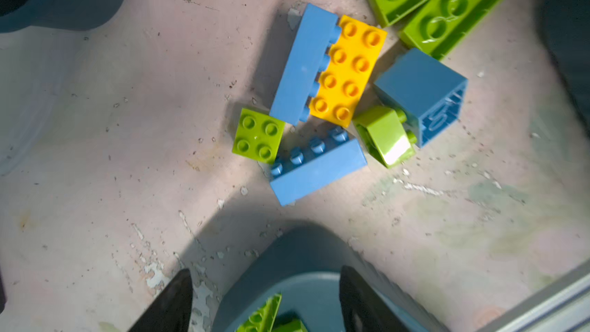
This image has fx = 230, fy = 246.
[request] Sweeping your gaze from the left side of the picture, which of the small lime green brick at (258, 135) or the yellow brick at (355, 51) would you notice later?
[reply] The yellow brick.
[request] Supposing the image were spun a quarter turn four times, would the blue brick at (420, 86) lie to the left or right of the small lime green brick at (258, 135)?
[reply] Right.
[request] Would a small pan to the right move the blue brick at (420, 86) closer to the edge of the picture?
[reply] No.
[request] Going from the bottom of the image toward the top, which do you get to later: the yellow brick at (355, 51) or the small lime green brick at (258, 135)?
[reply] The yellow brick.
[request] Were the photo printed and hung upside down on a wall, which of the small blue lego at (316, 165) or the blue brick at (420, 86) would be seen nearer the ceiling?
[reply] The small blue lego.
[request] Would a small leftward shift of the gripper, as seen by the wrist camera, take it away from or toward the yellow brick at (355, 51)?
[reply] Away from.
